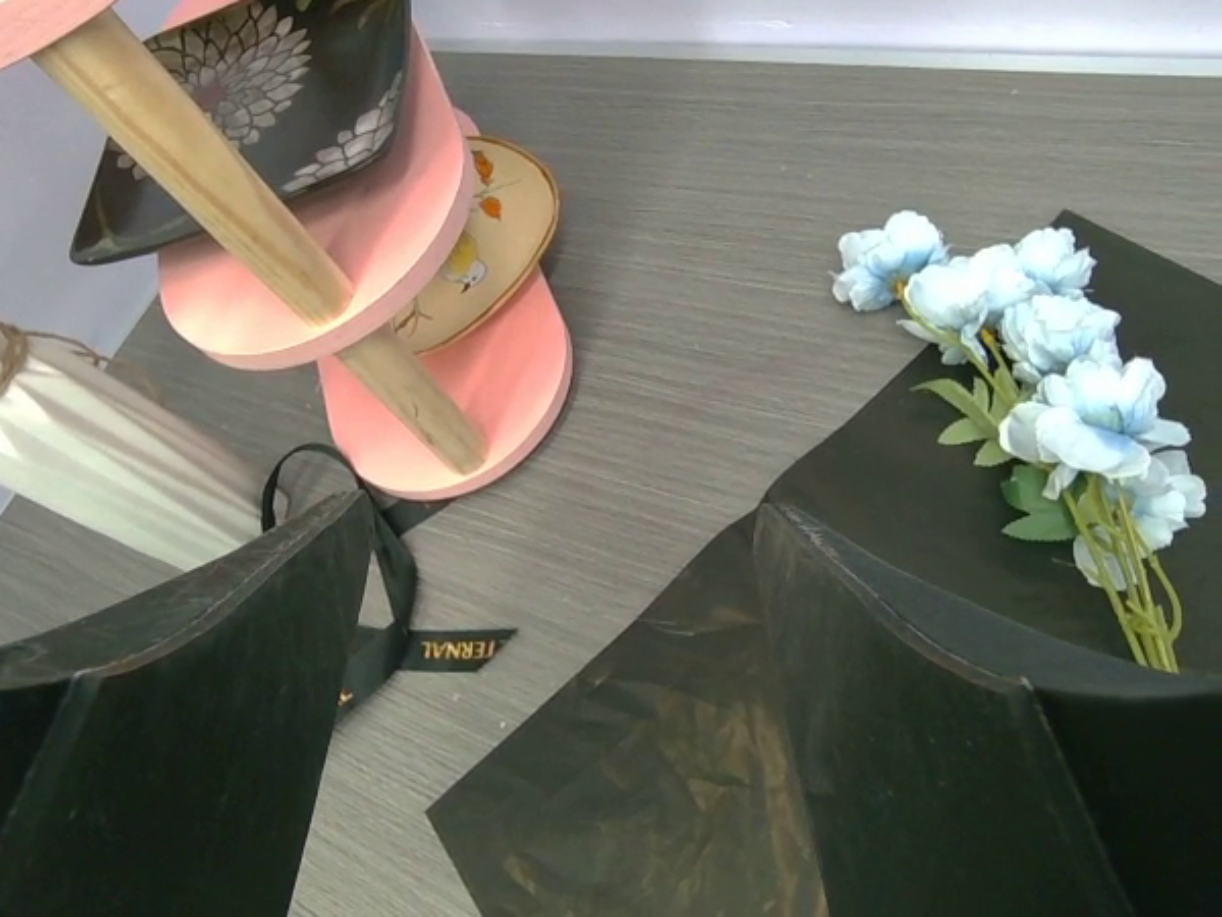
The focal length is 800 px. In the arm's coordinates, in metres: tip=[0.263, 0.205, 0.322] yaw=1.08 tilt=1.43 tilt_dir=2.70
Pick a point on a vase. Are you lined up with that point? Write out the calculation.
Vase: at (25, 408)
Going straight down, the gripper lands at: (767, 767)
Gap right in the image ≈ -0.317 m
Gap up in the image ≈ 0.149 m
Image right, in the arm's axes = (cos(yaw), sin(yaw)) = (cos(1.08), sin(1.08)) = (0.471, 0.882)
Image up, in the arm's axes = (-sin(yaw), cos(yaw)) = (-0.882, 0.471)
Move = gap right * image right + gap up * image up = -0.317 * (0.471, 0.882) + 0.149 * (-0.882, 0.471) = (-0.281, -0.209) m
Target = tip + move = (0.263, 0.205) + (-0.281, -0.209) = (-0.018, -0.004) m
Length of the move = sqrt((-0.281)^2 + (-0.209)^2) = 0.350 m
Lined up (within 0.02 m)? 0.350 >= 0.02, so no
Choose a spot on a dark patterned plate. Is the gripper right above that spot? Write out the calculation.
Dark patterned plate: at (296, 70)
Going straight down, the gripper lands at: (767, 767)
Gap right in the image ≈ -0.193 m
Gap up in the image ≈ 0.346 m
Image right, in the arm's axes = (cos(yaw), sin(yaw)) = (cos(1.08), sin(1.08)) = (0.471, 0.882)
Image up, in the arm's axes = (-sin(yaw), cos(yaw)) = (-0.882, 0.471)
Move = gap right * image right + gap up * image up = -0.193 * (0.471, 0.882) + 0.346 * (-0.882, 0.471) = (-0.396, -0.007) m
Target = tip + move = (0.263, 0.205) + (-0.396, -0.007) = (-0.133, 0.198) m
Length of the move = sqrt((-0.396)^2 + (-0.007)^2) = 0.396 m
Lined up (within 0.02 m)? 0.396 >= 0.02, so no
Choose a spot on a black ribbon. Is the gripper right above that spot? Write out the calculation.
Black ribbon: at (387, 651)
Going straight down, the gripper lands at: (767, 767)
Gap right in the image ≈ -0.214 m
Gap up in the image ≈ 0.074 m
Image right, in the arm's axes = (cos(yaw), sin(yaw)) = (cos(1.08), sin(1.08)) = (0.471, 0.882)
Image up, in the arm's axes = (-sin(yaw), cos(yaw)) = (-0.882, 0.471)
Move = gap right * image right + gap up * image up = -0.214 * (0.471, 0.882) + 0.074 * (-0.882, 0.471) = (-0.166, -0.154) m
Target = tip + move = (0.263, 0.205) + (-0.166, -0.154) = (0.097, 0.051) m
Length of the move = sqrt((-0.166)^2 + (-0.154)^2) = 0.226 m
Lined up (within 0.02 m)? 0.226 >= 0.02, so no
